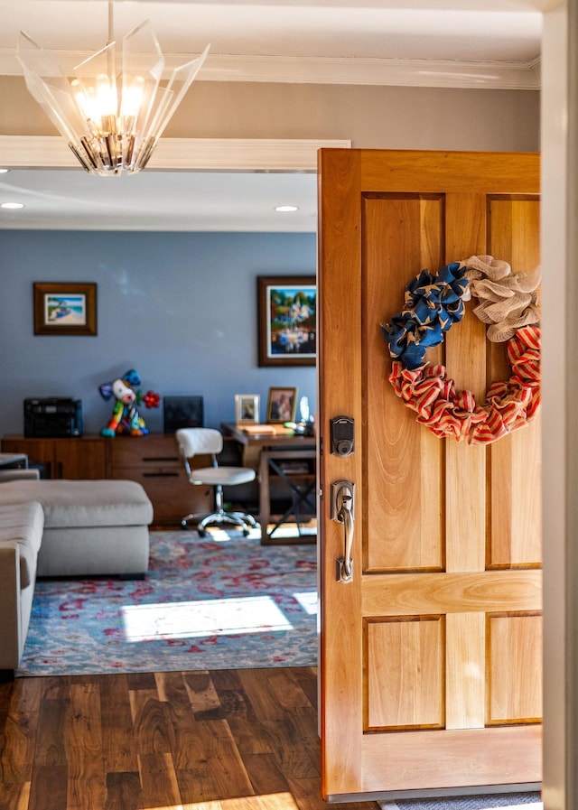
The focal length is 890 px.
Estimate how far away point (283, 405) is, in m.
8.02
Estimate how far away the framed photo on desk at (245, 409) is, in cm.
794.9
